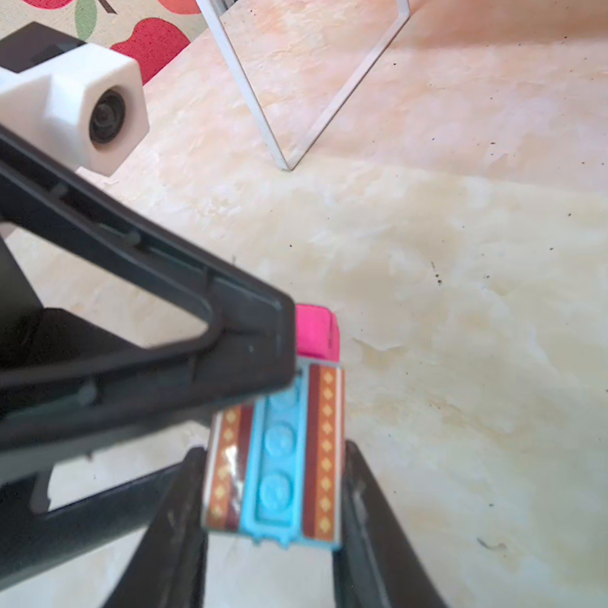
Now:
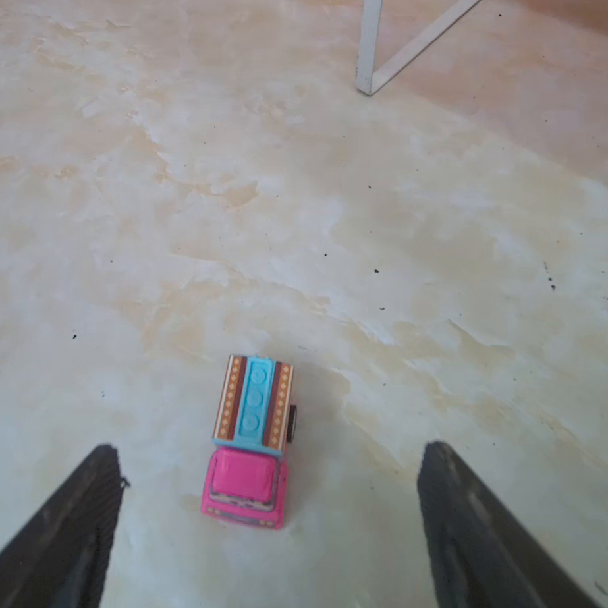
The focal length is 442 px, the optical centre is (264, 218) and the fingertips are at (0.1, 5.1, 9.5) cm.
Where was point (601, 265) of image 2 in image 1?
[481, 249]
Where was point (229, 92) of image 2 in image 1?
[187, 206]
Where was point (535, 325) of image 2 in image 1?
[424, 320]
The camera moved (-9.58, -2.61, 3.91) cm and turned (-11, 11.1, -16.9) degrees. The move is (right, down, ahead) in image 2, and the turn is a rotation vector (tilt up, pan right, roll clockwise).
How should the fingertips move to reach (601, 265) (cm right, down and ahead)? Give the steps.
In image 1: (481, 249)
Lens distortion: small
Without the rotation = (481, 249) rotated by (11, -11.1, 16.9) degrees = (378, 211)
Disparity in x = 378 - 601 = -223 px
Pixels from centre = 378 - 264 = 114 px
Depth = (focal length * move right - pixels from centre * move ahead) / disparity = (442 * (-9.58) - 114 * 3.91) / (-223) = (-4234.36 - 445.74) / (-223) = -4680.1 / (-223) = 21.0 cm
Right of the camera = (x - centre x) * depth / focal length = (601 - 264) * 21.0 / 442 = 16.0 cm
Down from the camera = (y - centre y) * depth / focal length = (265 - 218) * 21.0 / 442 = 2.2 cm
From the fingertips = (right, down, depth) - fingertips = (16.0, 2.2, 21.0) - (0.1, 5.1, 9.5) = (15.9, -2.9, 11.5) cm
If I closed now, would that point be between the fingertips? no
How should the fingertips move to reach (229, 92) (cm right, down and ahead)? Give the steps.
In image 1: (187, 206)
Lens distortion: small
Without the rotation = (187, 206) rotated by (11, -11.1, 16.9) degrees = (112, 80)
Disparity in x = 112 - 229 = -117 px
Pixels from centre = 112 - 264 = -152 px
Depth = (focal length * move right - pixels from centre * move ahead) / disparity = (442 * (-9.58) - (-152) * 3.91) / (-117) = (-4234.36 - (-594.32)) / (-117) = -3640.04 / (-117) = 31.1 cm
Right of the camera ≈ -2.5 cm
Down from the camera ≈ -8.3 cm
From the fingertips = (right, down, depth) - fingertips = (-2.5, -8.3, 31.1) - (0.1, 5.1, 9.5) = (-2.6, -13.4, 21.6) cm
If I closed now, would that point be between the fingertips? no
